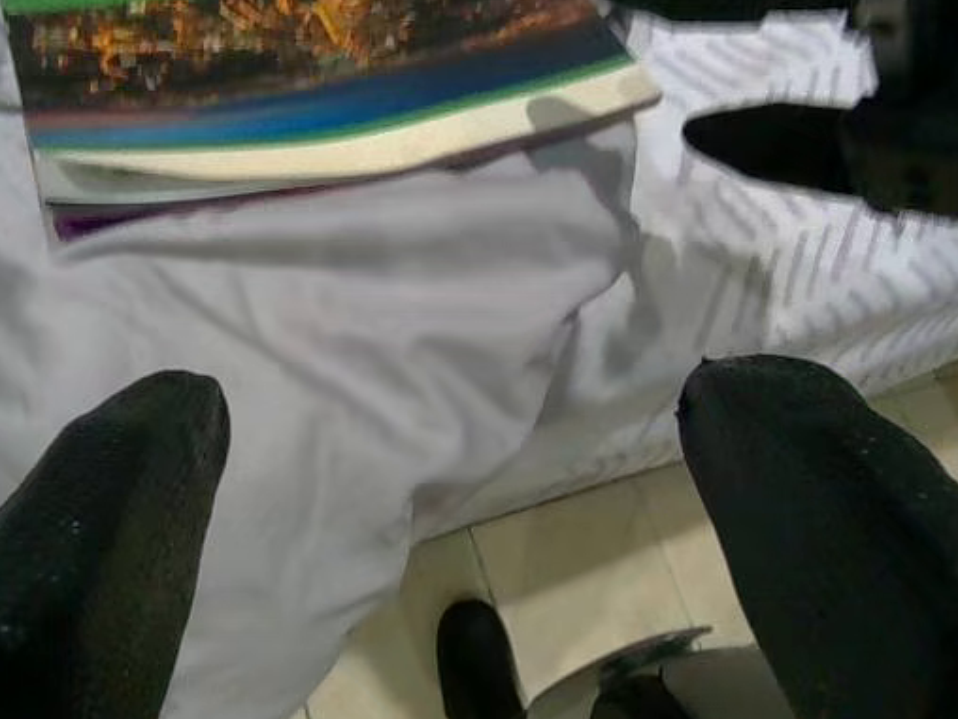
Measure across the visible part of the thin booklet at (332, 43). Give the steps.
Actual size ≈ 20.8 cm
Edges: (10, 43), (619, 43)
Size in the image = 619 - 10 = 609 px
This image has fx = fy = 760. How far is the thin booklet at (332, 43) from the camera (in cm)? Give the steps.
Distance from the camera = focal length * actual size / size in the image = 760 * 20.8 / 609 = 26.0 cm
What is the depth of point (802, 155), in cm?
22.7
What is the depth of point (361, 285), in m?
0.230
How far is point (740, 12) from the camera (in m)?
0.213
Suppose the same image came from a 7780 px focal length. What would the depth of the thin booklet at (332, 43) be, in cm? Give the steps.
Distance from the camera = focal length * actual size / size in the image = 7780 * 20.8 / 609 = 265.7 cm
